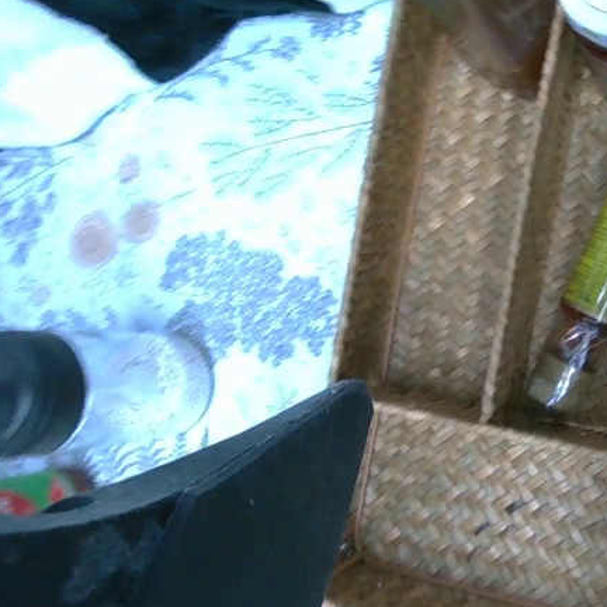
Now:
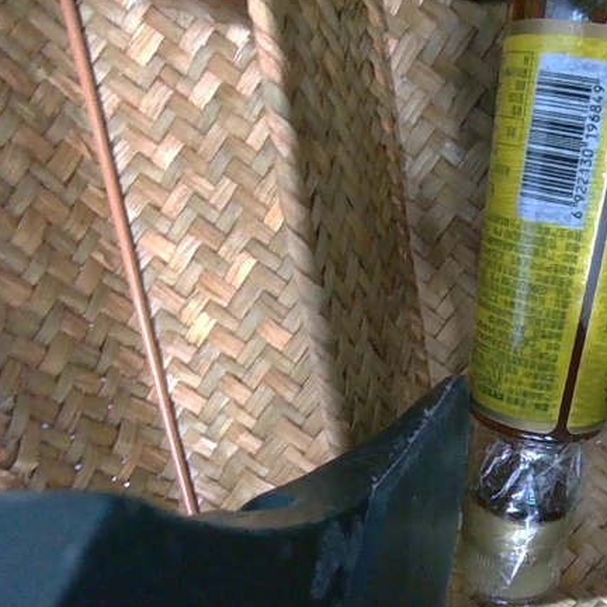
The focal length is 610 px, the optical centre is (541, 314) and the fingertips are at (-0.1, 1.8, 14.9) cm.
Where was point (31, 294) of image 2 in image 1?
[390, 172]
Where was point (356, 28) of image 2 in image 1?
[565, 105]
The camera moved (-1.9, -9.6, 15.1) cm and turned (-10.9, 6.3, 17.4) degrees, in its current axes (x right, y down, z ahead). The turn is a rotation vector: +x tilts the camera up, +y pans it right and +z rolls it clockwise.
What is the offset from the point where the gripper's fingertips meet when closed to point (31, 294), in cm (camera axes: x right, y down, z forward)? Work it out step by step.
Same point in image 1: (390, 172)
Lens distortion: small
With the camera's turn undone = (390, 172) rotated by (10.9, -6.3, -17.4) degrees = (248, 105)
Disparity in x = 248 - 31 = 217 px
Pixels from centre = 248 - 541 = -293 px
Depth = (focal length · move right - pixels from centre · move ahead) / disparity = (610 · (-1.9) - (-293) · 15.1) / 217 = (-1159 - (-4424.3)) / 217 = 3265.3 / 217 = 15.0 cm
Right of the camera ≈ -12.7 cm
Down from the camera ≈ -0.5 cm
From the fingertips = (right, down, depth) - fingertips = (-12.7, -0.5, 15.0) - (-0.1, 1.8, 14.9) = (-12.6, -2.3, 0.1) cm
Is that point where the fingertips would close? no
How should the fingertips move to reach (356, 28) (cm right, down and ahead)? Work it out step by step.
Same point in image 1: (565, 105)
Lens distortion: too large to triangulate
Depth ≈ 14.4 cm
Right of the camera = (x - centre x) · depth / focal length = (356 - 541) · 14.4 / 610 = -4.4 cm
Down from the camera = (y - centre y) · depth / focal length = (28 - 314) · 14.4 / 610 = -6.8 cm
From the fingertips = (right, down, depth) - fingertips = (-4.4, -6.8, 14.4) - (-0.1, 1.8, 14.9) = (-4.3, -8.6, -0.5) cm
Is that point where the fingertips would close? no
